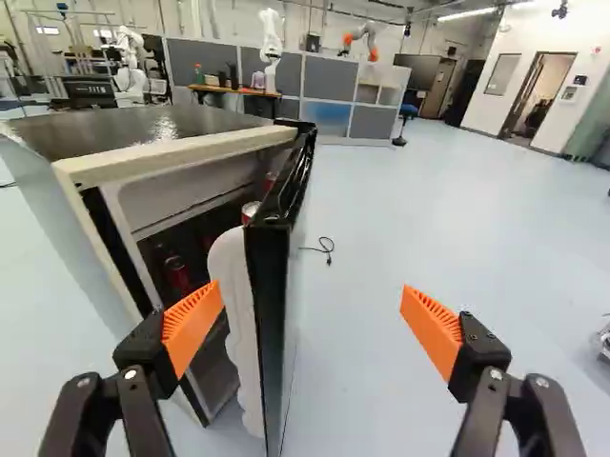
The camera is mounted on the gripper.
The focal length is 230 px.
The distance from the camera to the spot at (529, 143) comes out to 5.66 m.
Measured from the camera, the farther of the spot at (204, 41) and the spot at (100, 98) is the spot at (100, 98).
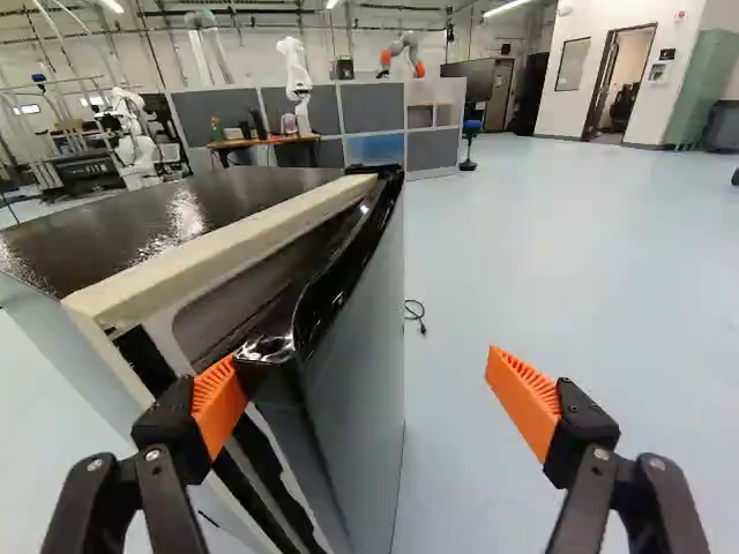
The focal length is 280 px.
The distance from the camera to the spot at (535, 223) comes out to 2.42 m.
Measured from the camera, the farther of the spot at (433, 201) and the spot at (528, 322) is the spot at (433, 201).
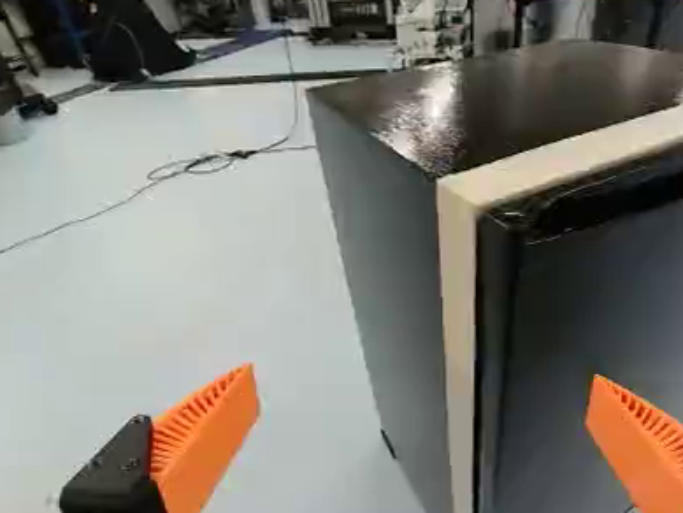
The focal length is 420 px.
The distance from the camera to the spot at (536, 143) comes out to 0.33 m.
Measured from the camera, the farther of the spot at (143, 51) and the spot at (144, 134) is the spot at (143, 51).
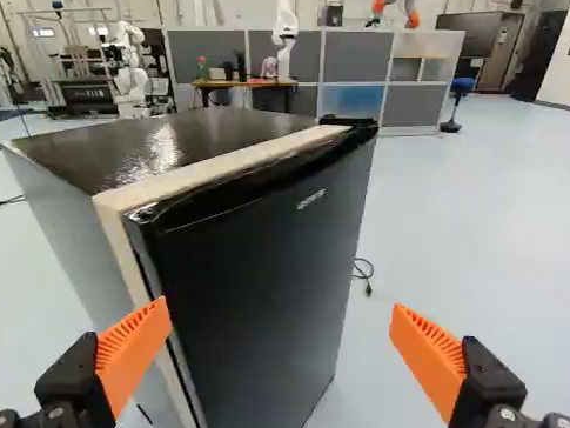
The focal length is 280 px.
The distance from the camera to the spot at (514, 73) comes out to 7.75 m.
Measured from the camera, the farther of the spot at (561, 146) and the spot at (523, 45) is the spot at (523, 45).
